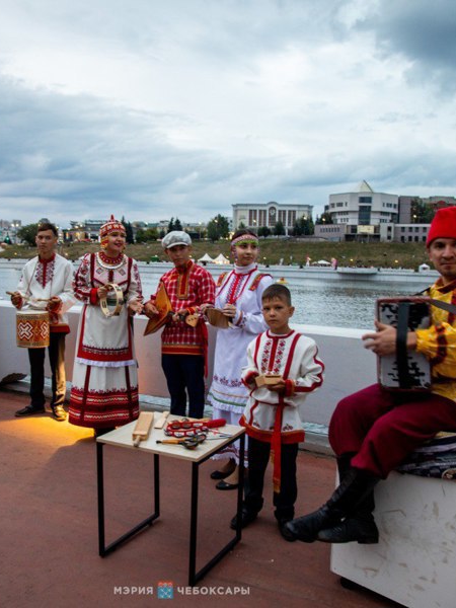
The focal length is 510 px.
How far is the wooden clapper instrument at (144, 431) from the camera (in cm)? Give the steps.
Opposite edges: (146, 411), (138, 446)
Physical size ≈ 21.0 cm
Apparent size = √((146 - 138)² + (446 - 411)²) = 36 px
Depth = focal length × physical size / apparent size = 510 × 21.0 / 36 = 297.5 cm
